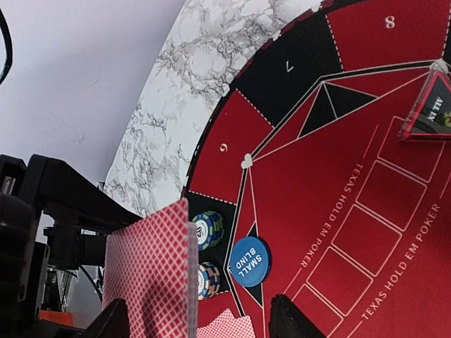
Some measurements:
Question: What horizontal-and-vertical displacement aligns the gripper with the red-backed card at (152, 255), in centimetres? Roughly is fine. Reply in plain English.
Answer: Jog 2 centimetres left and 2 centimetres up.

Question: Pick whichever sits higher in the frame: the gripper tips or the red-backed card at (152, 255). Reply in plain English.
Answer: In the frame, the red-backed card at (152, 255) appears higher than the gripper tips.

